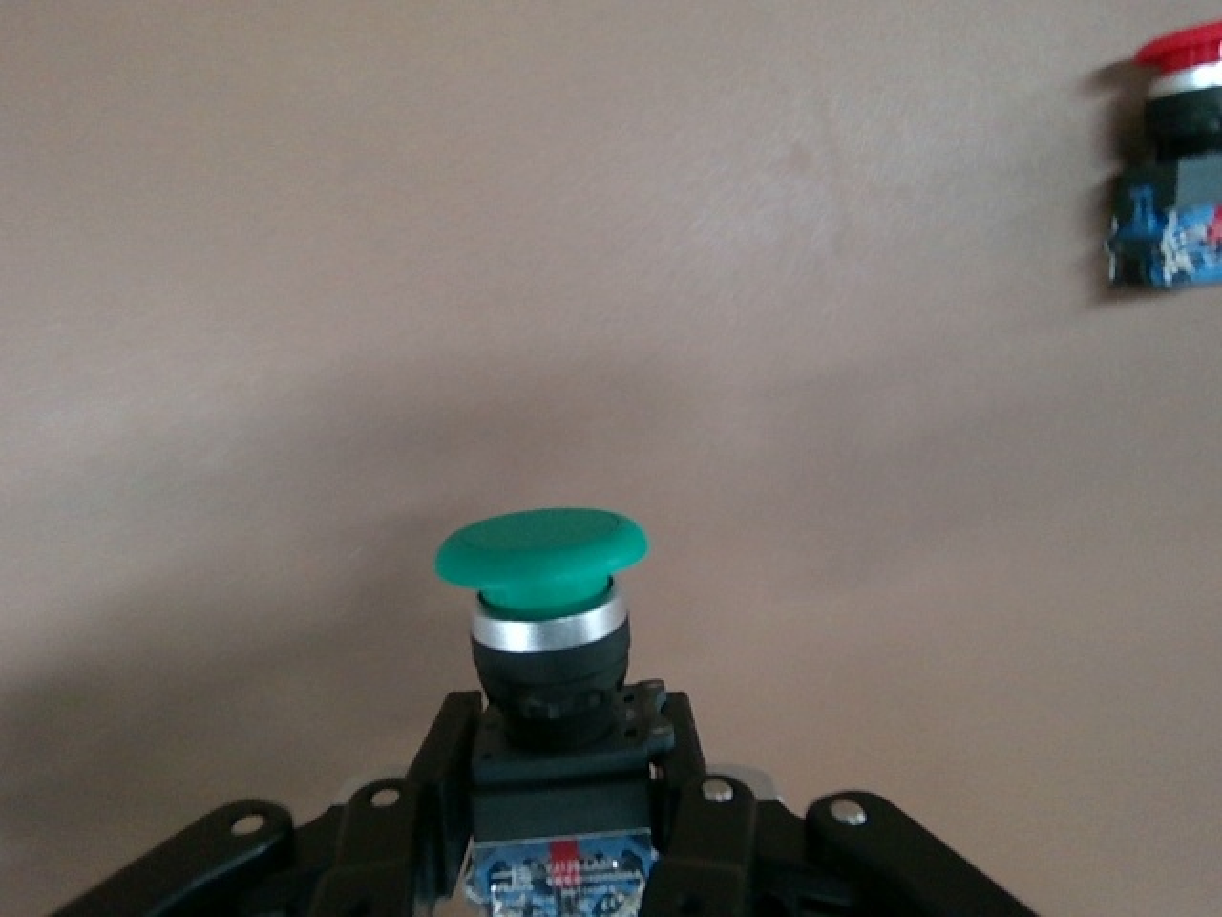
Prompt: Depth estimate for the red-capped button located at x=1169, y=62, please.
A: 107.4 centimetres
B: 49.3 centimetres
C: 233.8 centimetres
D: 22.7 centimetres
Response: D

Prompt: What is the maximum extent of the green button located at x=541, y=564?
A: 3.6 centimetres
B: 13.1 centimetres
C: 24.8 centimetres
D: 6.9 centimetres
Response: A

